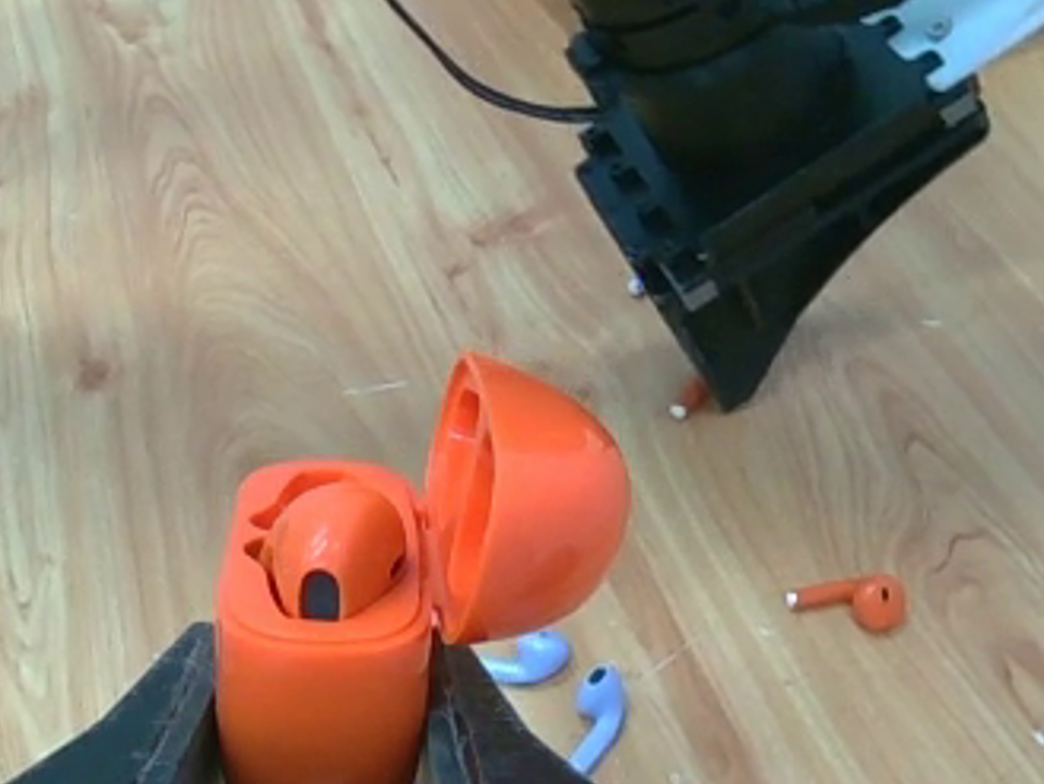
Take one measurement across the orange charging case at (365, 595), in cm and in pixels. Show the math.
Actual size ≈ 4.6 cm
Opposite edges: (222, 755), (551, 389)
Apparent size = √((551 - 222)² + (755 - 389)²) = 492 px
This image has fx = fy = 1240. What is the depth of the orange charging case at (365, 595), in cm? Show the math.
Distance = focal length · actual size / apparent size = 1240 · 4.6 / 492 = 11.6 cm
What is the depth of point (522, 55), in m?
0.558
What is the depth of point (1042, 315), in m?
0.438
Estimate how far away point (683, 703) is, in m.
0.355
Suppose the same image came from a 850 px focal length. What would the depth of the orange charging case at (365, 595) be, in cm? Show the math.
Distance = focal length · actual size / apparent size = 850 · 4.6 / 492 = 7.9 cm
